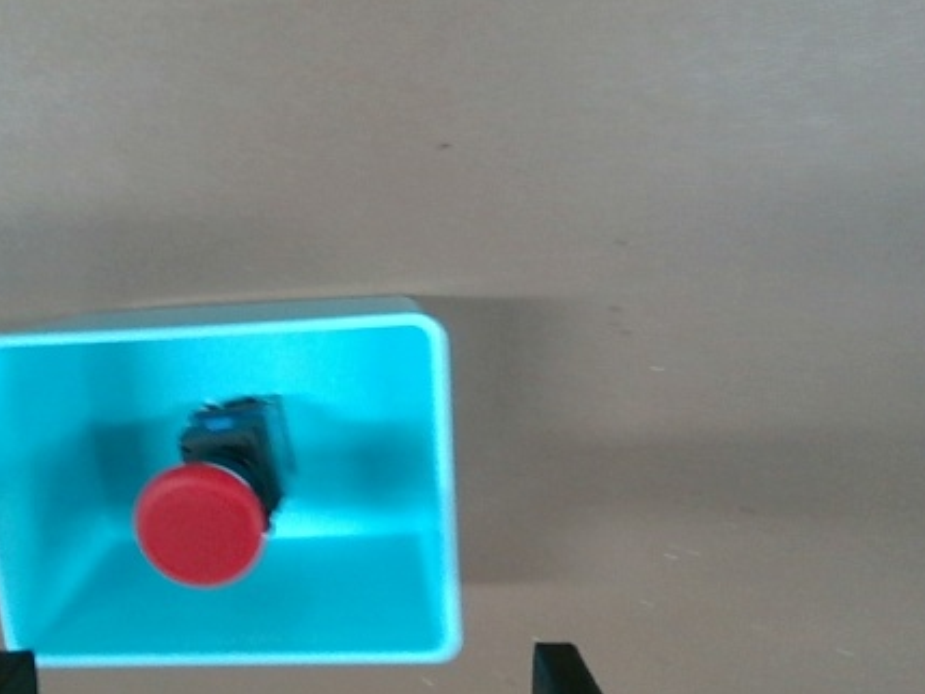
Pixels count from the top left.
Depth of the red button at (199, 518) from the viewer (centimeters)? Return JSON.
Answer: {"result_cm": 24}
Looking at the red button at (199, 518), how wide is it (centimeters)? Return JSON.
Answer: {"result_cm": 4}
